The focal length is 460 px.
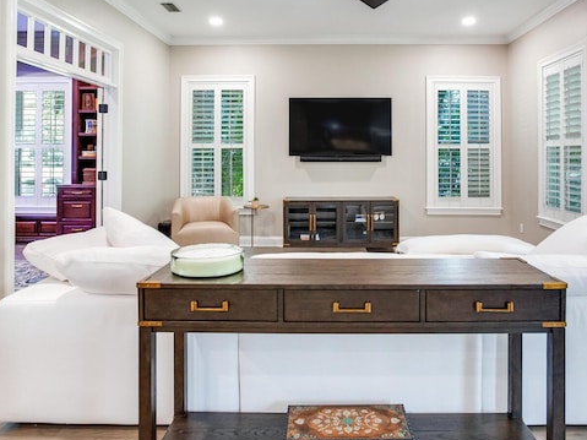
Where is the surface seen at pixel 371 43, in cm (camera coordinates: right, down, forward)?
(107, -241, 614)

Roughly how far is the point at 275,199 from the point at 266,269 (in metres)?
4.68

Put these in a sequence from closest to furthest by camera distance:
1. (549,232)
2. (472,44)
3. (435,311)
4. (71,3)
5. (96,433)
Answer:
1. (435,311)
2. (96,433)
3. (71,3)
4. (549,232)
5. (472,44)

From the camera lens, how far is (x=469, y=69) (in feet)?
20.0

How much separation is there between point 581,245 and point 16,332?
101 inches

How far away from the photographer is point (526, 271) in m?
1.63

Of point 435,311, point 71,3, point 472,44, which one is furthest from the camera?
point 472,44

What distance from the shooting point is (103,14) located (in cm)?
473

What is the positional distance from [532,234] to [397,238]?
5.44 ft

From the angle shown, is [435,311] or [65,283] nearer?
[435,311]

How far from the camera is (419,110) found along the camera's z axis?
20.3ft

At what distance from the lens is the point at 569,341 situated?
189 centimetres

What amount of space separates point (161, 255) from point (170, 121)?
4824mm

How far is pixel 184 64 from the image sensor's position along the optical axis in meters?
6.43

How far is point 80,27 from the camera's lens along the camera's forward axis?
4323 mm

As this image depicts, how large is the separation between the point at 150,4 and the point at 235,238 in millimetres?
2746

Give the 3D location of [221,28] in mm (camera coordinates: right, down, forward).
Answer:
(-904, -2417, 5830)

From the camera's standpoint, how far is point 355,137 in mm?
6198

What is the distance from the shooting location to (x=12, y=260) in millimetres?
3605

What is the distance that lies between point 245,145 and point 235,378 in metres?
4.71

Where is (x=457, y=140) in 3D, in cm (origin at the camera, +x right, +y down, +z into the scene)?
(227, -110, 617)

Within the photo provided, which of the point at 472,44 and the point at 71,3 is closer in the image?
the point at 71,3

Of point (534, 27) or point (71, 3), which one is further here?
point (534, 27)
